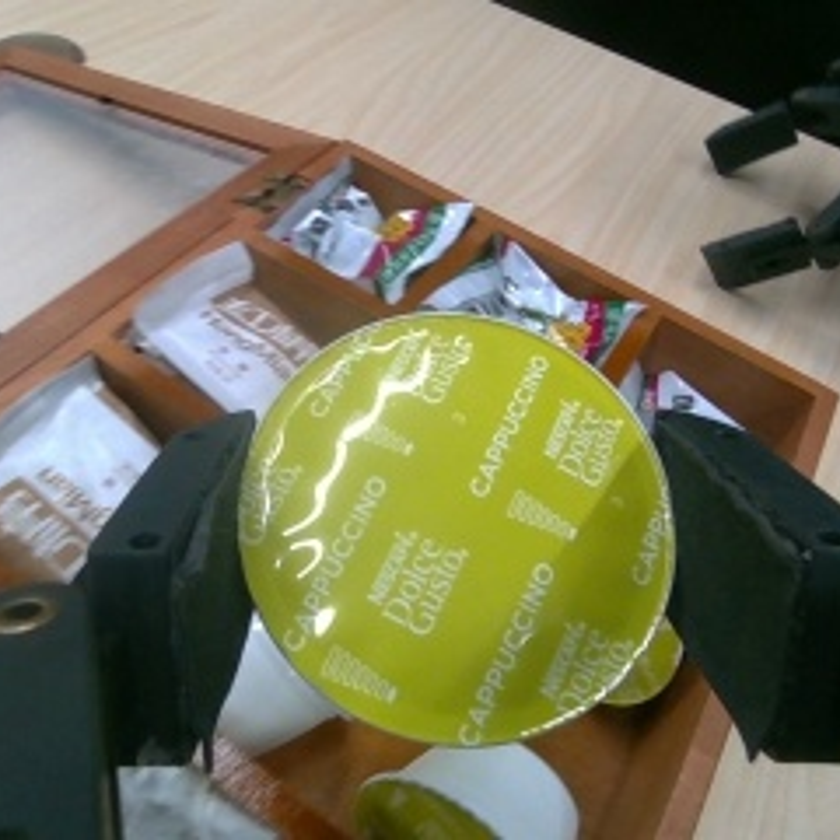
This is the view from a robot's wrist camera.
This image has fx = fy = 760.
(1) Hey, how wide's the yellow coffee pod at x=456, y=512? Say it as you would aloud.
Solution: Two inches.
(2) What's the camera depth reading for the yellow coffee pod at x=456, y=512? Say it as you would aloud.
Solution: Three inches.
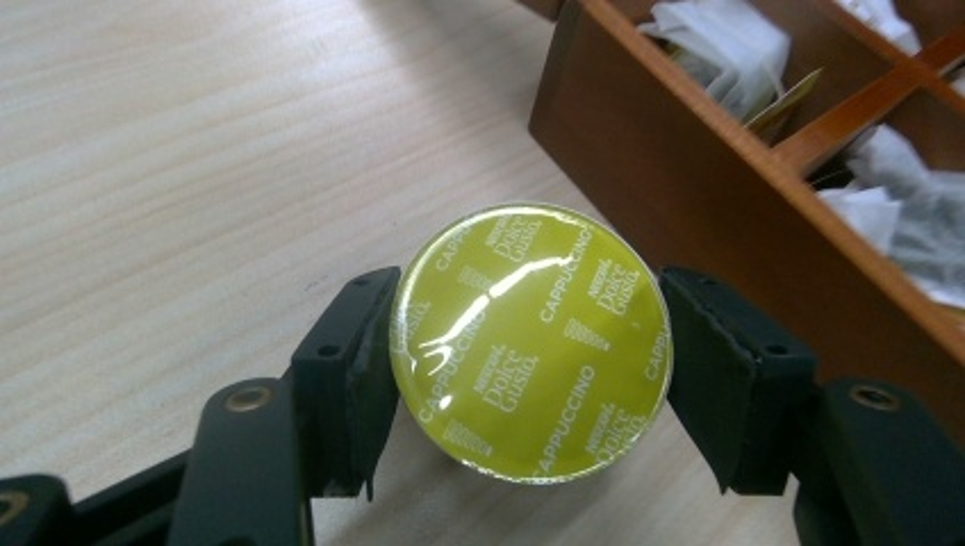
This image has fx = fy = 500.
(3) What's the camera depth reading for the wooden box at x=702, y=192? Say it as you would aloud.
Solution: Five inches.
